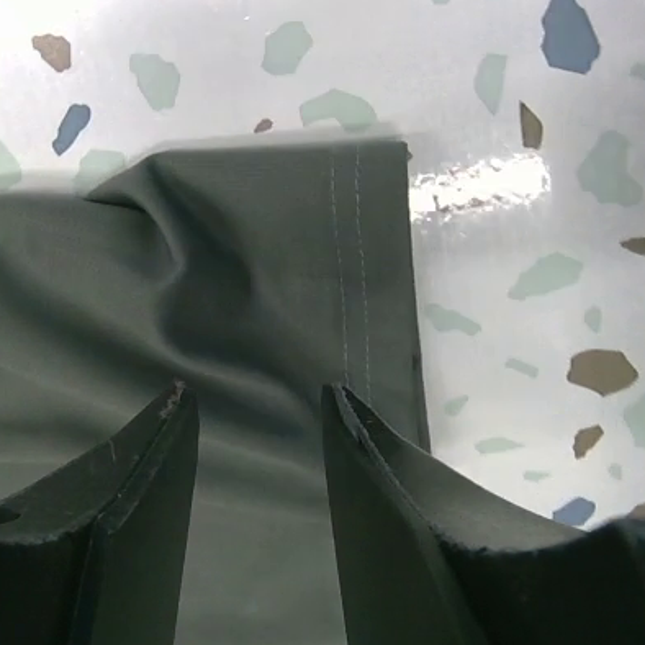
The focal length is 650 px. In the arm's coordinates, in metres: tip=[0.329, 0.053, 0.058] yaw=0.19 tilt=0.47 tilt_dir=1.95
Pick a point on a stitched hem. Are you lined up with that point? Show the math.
Stitched hem: at (356, 261)
Going straight down, the gripper lands at: (274, 316)
Error right in the picture ≈ 0.023 m
Error up in the picture ≈ 0.018 m
Picture right, in the arm's axes = (cos(yaw), sin(yaw)) = (cos(0.19), sin(0.19)) = (0.982, 0.189)
Picture up, in the arm's axes = (-sin(yaw), cos(yaw)) = (-0.189, 0.982)
Move = error right × picture right + error up × picture up = 0.023 × (0.982, 0.189) + 0.018 × (-0.189, 0.982) = (0.019, 0.022) m
New position = tip + move = (0.329, 0.053) + (0.019, 0.022) = (0.348, 0.075) m
Distance to move = √(0.019² + 0.022²) = 0.029 m
Lined up (within 0.02 m)? 0.029 ≥ 0.02, so no
